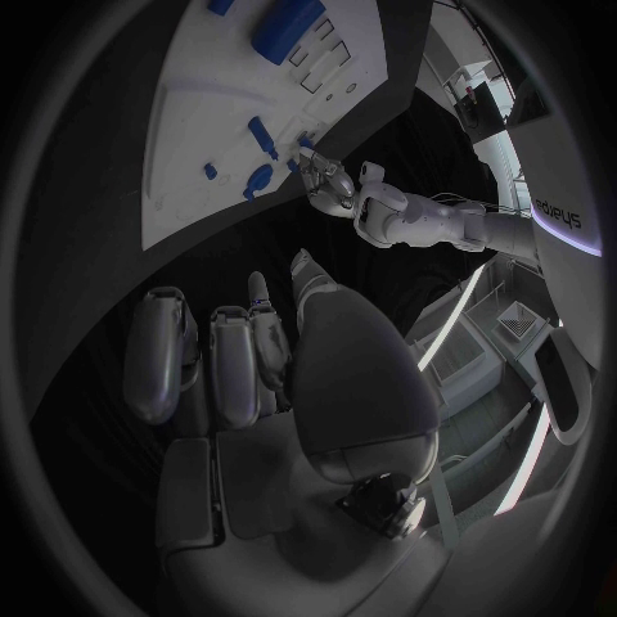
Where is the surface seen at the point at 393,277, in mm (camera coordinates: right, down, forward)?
(614, -171, 1087)

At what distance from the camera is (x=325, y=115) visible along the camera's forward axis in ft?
0.813

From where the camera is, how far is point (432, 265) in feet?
3.489

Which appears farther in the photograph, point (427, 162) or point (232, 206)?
point (427, 162)

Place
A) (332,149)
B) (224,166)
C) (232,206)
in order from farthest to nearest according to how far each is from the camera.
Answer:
(332,149)
(232,206)
(224,166)

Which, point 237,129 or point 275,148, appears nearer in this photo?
point 237,129

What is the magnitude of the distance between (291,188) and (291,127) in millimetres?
355

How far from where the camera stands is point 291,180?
1.635 ft

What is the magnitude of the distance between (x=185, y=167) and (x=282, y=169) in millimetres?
283

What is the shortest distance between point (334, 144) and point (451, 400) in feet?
7.447

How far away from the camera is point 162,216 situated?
0.604ft

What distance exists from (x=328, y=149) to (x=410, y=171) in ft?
2.900

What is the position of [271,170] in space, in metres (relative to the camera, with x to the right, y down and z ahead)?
(-0.068, -0.233, 0.317)

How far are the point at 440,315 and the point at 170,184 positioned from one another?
314.9 centimetres

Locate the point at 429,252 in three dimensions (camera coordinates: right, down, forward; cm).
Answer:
(90.6, -32.2, 103.2)

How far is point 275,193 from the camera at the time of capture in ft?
1.647

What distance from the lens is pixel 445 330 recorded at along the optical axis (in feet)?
4.652

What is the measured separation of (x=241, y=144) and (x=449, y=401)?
7.879ft

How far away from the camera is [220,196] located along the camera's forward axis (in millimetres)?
274

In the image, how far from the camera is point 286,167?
0.377 meters

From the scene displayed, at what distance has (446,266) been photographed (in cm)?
106.4

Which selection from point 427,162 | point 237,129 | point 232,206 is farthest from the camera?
point 427,162

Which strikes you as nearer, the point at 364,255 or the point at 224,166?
the point at 224,166
